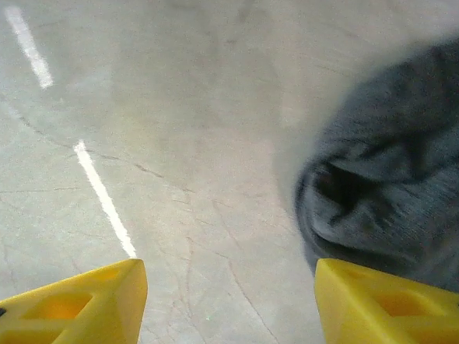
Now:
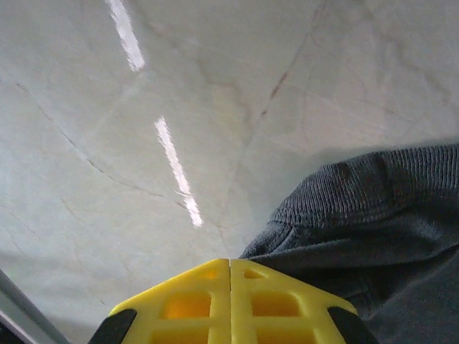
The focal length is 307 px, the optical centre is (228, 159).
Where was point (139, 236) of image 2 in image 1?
[91, 219]
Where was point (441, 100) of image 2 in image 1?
[400, 19]
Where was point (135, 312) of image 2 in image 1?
on the gripper
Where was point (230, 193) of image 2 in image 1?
[199, 145]
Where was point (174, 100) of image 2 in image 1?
[132, 29]
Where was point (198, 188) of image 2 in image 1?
[162, 143]
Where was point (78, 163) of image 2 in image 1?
[7, 124]
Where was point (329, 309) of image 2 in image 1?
on the gripper
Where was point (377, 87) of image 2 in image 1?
[344, 6]
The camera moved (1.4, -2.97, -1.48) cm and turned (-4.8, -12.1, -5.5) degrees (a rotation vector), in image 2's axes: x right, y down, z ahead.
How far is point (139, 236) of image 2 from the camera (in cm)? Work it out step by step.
In image 1: (91, 219)
Lens distortion: small
With the camera's turn undone = (91, 219) rotated by (4.8, 12.1, 5.5) degrees = (161, 180)
Shift in y = 180 - 236 = -56 px
Pixels from centre = 180 - 159 = 21 px
Depth = (focal length * move down - pixels from centre * move ahead) / shift = (307 * (-2.97) - 21 * (-1.48)) / (-56) = (-911.79 - (-31.08)) / (-56) = -880.71 / (-56) = 15.7 cm
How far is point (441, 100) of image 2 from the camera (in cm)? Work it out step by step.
In image 1: (400, 19)
Lens distortion: small
With the camera's turn undone = (400, 19) rotated by (4.8, 12.1, 5.5) degrees = (528, -16)
Shift in y = -16 - 100 = -116 px
Pixels from centre = -16 - 159 = -175 px
Depth = (focal length * move down - pixels from centre * move ahead) / shift = (307 * (-2.97) - (-175) * (-1.48)) / (-116) = (-911.79 - 259) / (-116) = -1170.79 / (-116) = 10.1 cm
